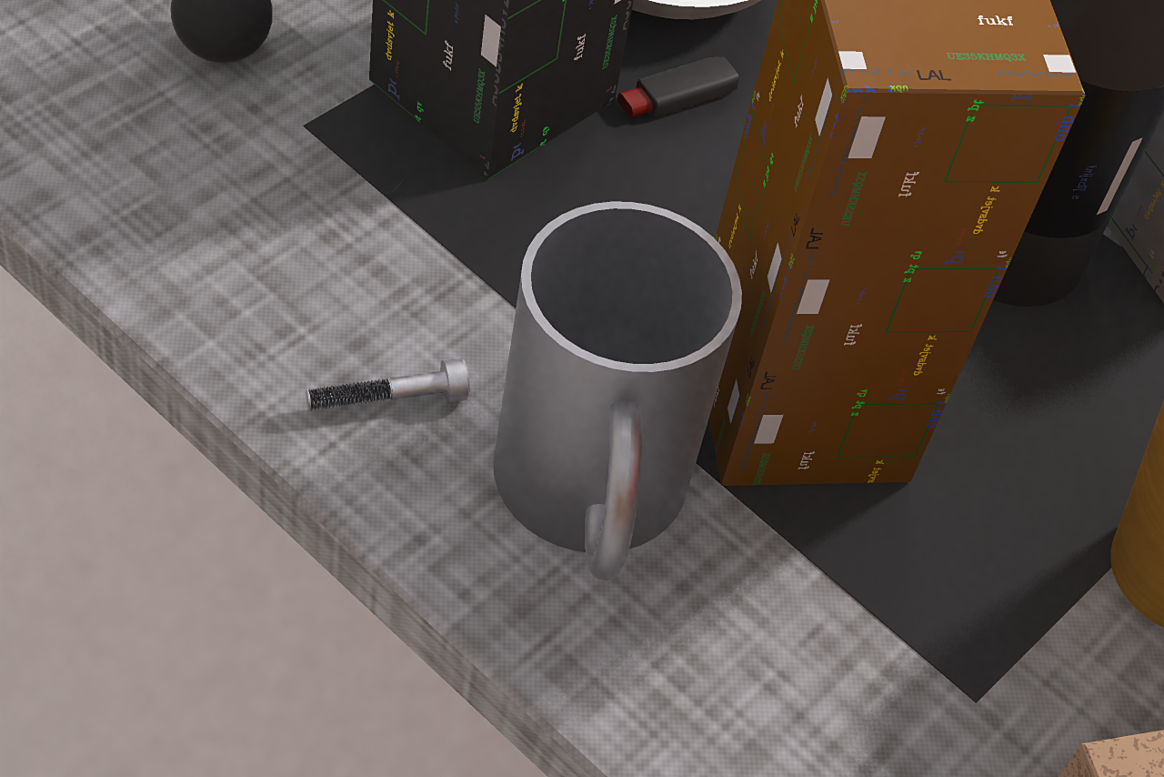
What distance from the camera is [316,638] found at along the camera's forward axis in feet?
5.422

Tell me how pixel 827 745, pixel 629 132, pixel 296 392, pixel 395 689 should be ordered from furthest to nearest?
pixel 395 689, pixel 629 132, pixel 296 392, pixel 827 745

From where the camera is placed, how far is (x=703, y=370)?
589mm

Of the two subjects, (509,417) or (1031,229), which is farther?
(1031,229)

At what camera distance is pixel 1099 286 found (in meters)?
0.759

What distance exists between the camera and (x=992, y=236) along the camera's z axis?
0.583 metres

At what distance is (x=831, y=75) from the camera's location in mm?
540

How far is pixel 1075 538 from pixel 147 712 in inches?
42.31

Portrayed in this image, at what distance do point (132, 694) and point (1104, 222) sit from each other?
3.585ft

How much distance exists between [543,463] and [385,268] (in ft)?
0.435

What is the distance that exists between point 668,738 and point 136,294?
0.253 metres

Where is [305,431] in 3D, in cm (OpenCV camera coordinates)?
(-9.6, 1.5, 67.1)

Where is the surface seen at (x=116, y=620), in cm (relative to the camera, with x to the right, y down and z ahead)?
(-39.6, 19.7, 164.0)

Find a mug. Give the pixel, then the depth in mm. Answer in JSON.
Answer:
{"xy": [597, 405], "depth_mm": 590}

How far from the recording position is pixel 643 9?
79.7cm

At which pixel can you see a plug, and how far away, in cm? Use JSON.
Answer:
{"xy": [680, 87], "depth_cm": 78.4}

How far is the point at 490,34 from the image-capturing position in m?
0.700

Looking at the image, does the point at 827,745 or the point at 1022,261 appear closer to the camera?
the point at 827,745

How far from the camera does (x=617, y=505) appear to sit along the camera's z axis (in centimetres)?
57.6
